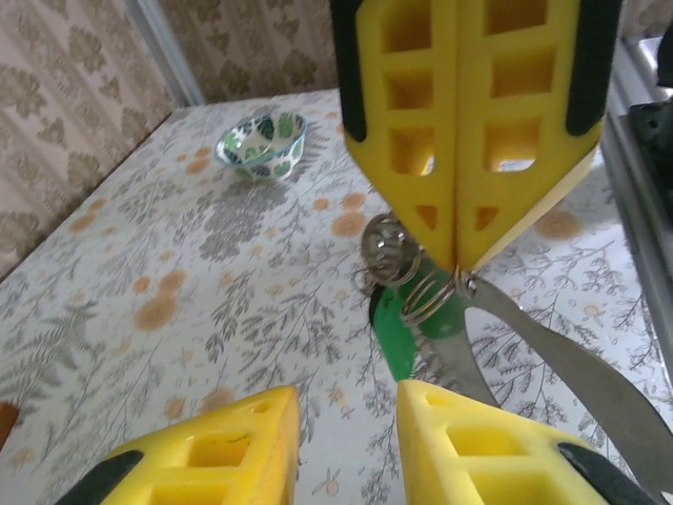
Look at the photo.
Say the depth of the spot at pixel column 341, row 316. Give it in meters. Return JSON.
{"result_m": 0.359}
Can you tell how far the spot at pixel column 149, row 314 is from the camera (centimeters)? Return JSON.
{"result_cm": 41.8}
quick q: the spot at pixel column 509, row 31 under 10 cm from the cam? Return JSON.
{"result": true}
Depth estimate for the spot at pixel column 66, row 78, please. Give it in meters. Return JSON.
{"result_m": 0.618}
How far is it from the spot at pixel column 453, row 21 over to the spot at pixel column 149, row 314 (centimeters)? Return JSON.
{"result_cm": 42.0}
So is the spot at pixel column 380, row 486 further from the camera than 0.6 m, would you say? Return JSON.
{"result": false}
